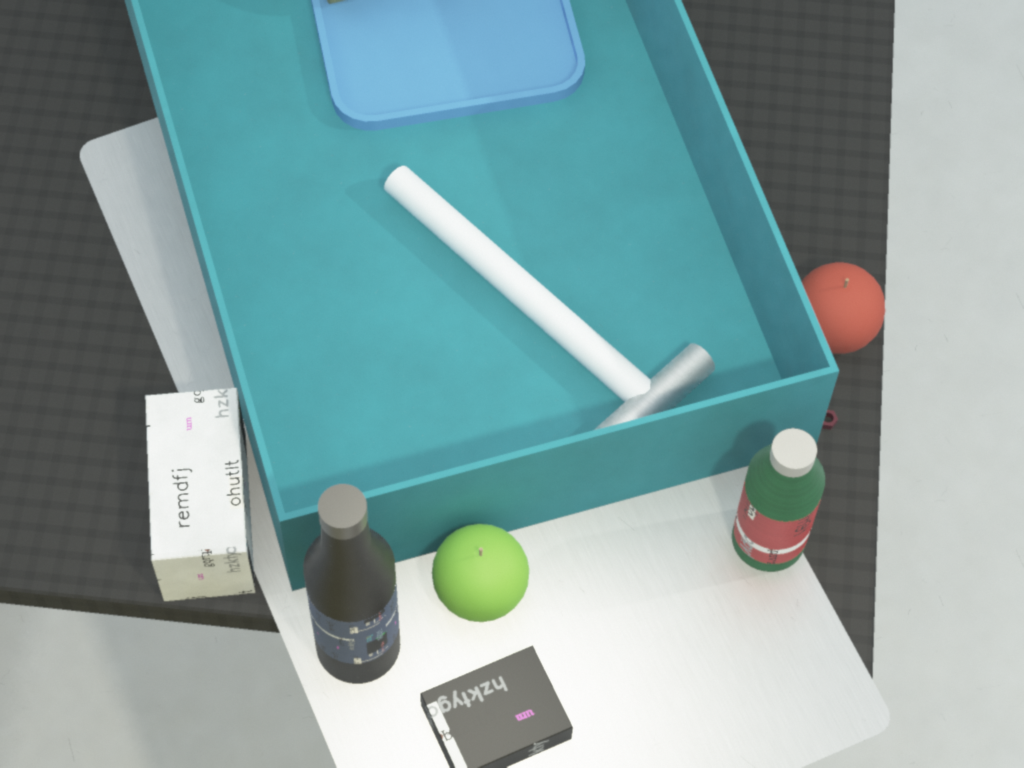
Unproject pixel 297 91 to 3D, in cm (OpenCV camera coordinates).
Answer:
(-17.2, -23.5, 180.0)

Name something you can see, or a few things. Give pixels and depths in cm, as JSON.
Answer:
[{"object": "hammer", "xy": [553, 310], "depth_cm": 167.9}, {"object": "bottle", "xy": [352, 590], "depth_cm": 143.4}]

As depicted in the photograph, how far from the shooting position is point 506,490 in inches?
61.43

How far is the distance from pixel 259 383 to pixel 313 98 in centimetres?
26.1

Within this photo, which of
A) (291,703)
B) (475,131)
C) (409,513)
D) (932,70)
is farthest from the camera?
(932,70)

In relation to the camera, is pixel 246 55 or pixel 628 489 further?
pixel 246 55

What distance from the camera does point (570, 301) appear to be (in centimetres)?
171.3

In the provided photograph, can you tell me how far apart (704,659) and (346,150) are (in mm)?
503

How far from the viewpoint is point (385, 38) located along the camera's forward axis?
182.2 cm

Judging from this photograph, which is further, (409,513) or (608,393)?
(608,393)

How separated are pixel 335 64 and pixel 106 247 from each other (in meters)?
0.24

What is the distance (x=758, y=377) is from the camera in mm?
1684

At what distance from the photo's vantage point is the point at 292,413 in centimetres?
166.3

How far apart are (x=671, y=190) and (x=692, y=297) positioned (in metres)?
0.10

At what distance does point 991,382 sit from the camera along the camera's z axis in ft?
8.37

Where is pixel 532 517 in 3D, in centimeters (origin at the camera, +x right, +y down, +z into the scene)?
(1.5, 9.6, 161.5)

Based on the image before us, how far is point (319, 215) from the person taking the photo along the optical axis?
174.5 centimetres

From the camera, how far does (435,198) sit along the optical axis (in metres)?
1.73
